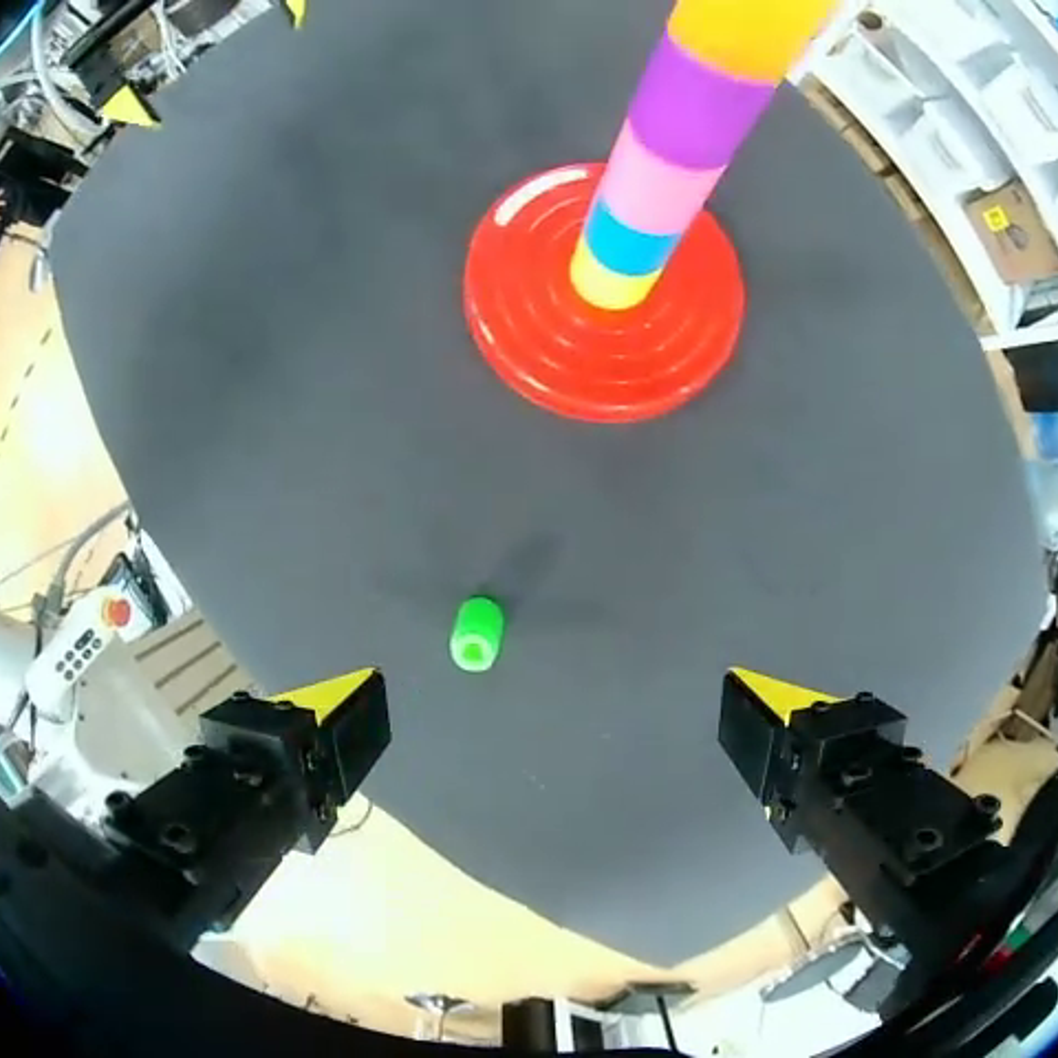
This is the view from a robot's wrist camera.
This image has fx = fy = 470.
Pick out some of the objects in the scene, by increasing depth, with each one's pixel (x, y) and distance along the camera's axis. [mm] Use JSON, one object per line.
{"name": "green cylinder", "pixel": [477, 635], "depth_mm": 229}
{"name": "red round plate", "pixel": [567, 355], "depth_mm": 244}

